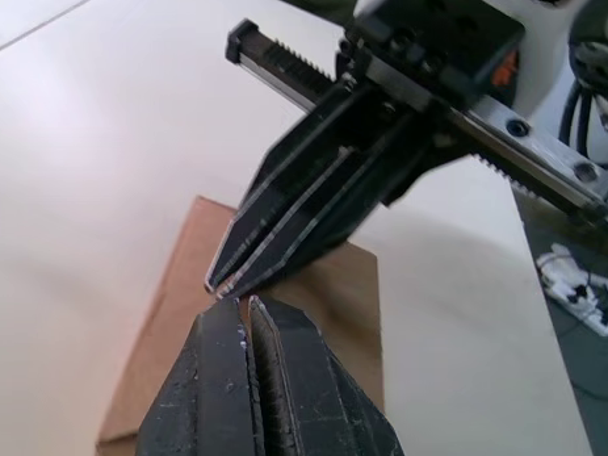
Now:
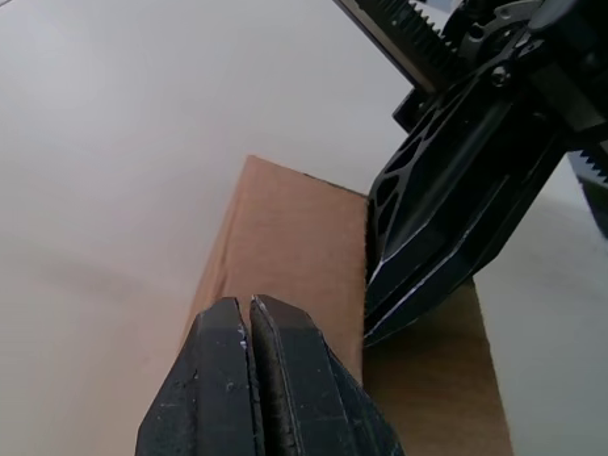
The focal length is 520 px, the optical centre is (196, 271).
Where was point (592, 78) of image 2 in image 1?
moved
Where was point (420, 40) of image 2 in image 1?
moved
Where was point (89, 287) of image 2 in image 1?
[60, 319]
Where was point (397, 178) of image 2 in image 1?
moved
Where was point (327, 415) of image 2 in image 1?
on the gripper
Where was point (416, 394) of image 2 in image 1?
hidden
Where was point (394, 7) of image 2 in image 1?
moved
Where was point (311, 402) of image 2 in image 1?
on the gripper
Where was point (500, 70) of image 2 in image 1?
moved
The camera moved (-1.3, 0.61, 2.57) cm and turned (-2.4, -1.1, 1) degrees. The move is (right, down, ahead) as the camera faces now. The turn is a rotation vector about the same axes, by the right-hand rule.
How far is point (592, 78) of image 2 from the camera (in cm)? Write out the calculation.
In image 1: it moved, so can't triangulate
Estimated depth ~ 11.0 cm
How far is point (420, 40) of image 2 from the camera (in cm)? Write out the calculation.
In image 1: it moved, so can't triangulate
Estimated depth ~ 13.9 cm
